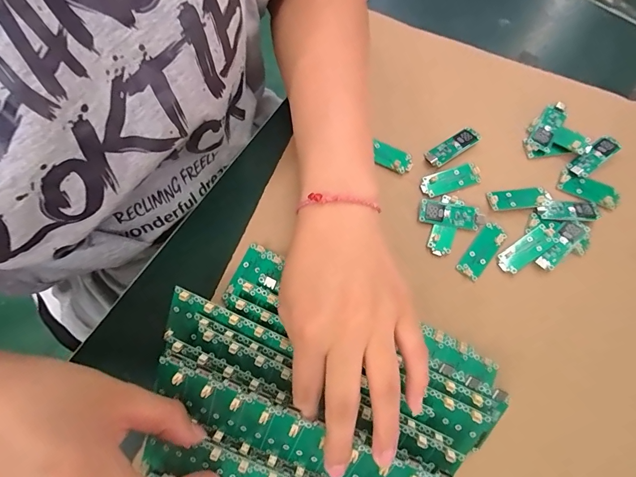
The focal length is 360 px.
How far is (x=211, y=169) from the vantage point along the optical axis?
0.314 meters

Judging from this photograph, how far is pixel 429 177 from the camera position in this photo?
0.298m

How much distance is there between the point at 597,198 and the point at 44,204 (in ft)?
1.259

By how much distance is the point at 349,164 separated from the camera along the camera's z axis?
8.76 inches

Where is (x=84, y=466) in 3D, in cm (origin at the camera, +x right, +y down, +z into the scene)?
(-10.3, 10.2, 16.5)

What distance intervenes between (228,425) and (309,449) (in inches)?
2.11

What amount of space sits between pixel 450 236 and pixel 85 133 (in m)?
0.249

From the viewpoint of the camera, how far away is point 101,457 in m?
0.172

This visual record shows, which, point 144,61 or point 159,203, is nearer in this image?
point 144,61

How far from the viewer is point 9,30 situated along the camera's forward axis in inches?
5.58

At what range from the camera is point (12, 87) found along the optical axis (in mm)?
152

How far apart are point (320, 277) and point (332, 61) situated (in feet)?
0.505

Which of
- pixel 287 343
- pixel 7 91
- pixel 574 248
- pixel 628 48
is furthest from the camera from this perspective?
pixel 628 48

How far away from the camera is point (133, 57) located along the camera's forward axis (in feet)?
0.603

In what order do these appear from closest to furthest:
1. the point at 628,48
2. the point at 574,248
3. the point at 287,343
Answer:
1. the point at 287,343
2. the point at 574,248
3. the point at 628,48

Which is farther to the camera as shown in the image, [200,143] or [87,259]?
[87,259]

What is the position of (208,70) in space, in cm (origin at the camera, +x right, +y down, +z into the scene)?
(-6.4, -9.9, 21.5)

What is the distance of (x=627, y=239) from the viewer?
343 millimetres

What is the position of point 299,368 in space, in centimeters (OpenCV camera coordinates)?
(-1.0, 7.2, 20.0)

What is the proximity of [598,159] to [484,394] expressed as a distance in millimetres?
221

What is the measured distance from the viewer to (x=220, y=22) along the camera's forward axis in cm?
20.5

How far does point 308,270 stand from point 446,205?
0.151m

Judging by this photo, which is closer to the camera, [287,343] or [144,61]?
[144,61]
